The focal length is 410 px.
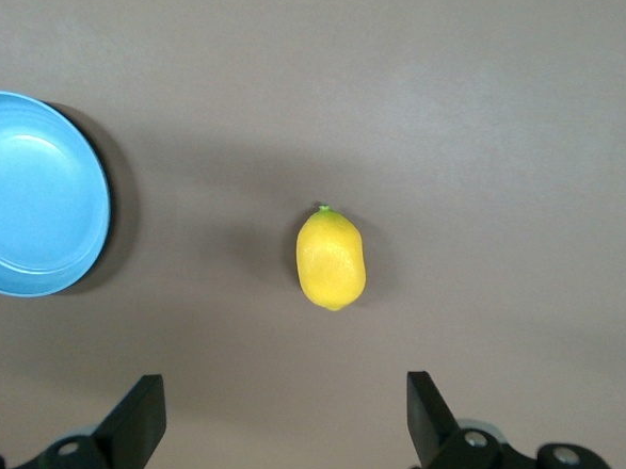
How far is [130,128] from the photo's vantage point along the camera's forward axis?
388 millimetres

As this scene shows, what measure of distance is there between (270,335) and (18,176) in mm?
294

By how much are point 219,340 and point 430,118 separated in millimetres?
297

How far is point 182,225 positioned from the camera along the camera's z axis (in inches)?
15.87

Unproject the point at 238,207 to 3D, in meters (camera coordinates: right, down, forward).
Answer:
(-0.071, -0.026, 0.394)

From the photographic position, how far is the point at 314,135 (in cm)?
37.2

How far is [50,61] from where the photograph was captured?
0.383 m

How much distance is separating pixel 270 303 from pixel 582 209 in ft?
0.981

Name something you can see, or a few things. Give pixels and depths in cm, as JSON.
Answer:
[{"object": "blue plate", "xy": [29, 192], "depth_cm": 40.4}, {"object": "lemon", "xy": [332, 259], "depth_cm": 33.0}]

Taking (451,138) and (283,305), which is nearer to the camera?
(451,138)

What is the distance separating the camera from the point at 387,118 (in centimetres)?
36.2

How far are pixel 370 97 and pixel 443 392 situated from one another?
0.963ft

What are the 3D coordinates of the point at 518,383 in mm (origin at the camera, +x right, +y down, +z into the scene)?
(200, 145, 400)

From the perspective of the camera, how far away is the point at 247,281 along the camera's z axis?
0.408 metres

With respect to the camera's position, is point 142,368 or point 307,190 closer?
point 307,190

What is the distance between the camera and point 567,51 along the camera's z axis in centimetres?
33.6

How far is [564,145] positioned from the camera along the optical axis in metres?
0.351

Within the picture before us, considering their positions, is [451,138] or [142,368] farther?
[142,368]
